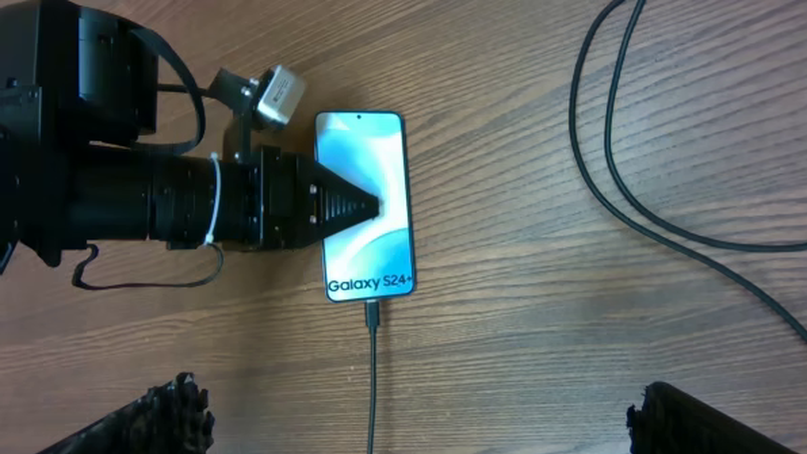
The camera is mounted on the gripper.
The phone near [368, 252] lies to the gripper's left.
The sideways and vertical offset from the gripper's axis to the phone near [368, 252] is 2.1 in to the left and 3.7 in down.
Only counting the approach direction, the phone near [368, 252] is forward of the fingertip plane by 10.4 in.
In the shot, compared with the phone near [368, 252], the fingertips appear lower.
